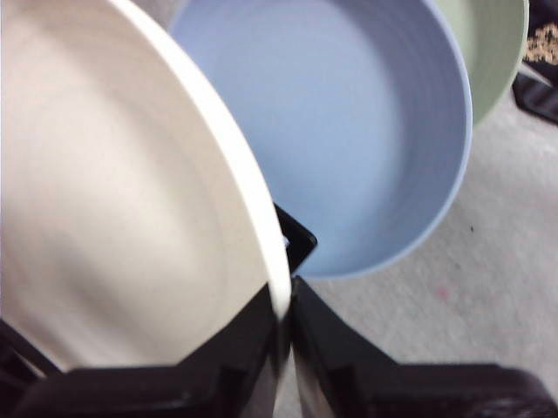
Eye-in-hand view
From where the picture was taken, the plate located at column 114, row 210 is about 161 mm away.
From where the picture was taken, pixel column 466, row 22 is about 305 mm away.
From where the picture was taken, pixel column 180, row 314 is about 165 mm away.
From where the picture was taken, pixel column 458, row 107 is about 211 mm away.
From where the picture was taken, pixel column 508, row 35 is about 288 mm away.
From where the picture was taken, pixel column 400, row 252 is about 232 mm away.
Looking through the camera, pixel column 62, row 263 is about 185 mm away.
